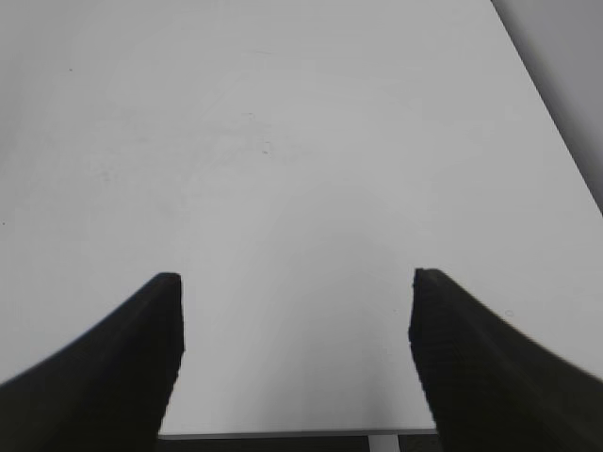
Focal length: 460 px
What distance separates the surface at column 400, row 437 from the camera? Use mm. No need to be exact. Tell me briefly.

Its depth is about 323 millimetres.

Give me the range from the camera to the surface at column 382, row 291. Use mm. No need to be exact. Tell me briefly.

Estimated at 381 millimetres.

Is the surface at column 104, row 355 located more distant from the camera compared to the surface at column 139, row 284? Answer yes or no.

no

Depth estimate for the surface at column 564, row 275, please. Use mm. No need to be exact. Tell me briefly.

Somewhere near 391 millimetres.

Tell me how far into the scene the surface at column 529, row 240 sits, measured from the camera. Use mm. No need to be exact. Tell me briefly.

About 412 millimetres from the camera.

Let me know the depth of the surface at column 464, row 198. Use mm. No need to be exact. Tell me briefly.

Its depth is about 440 millimetres.

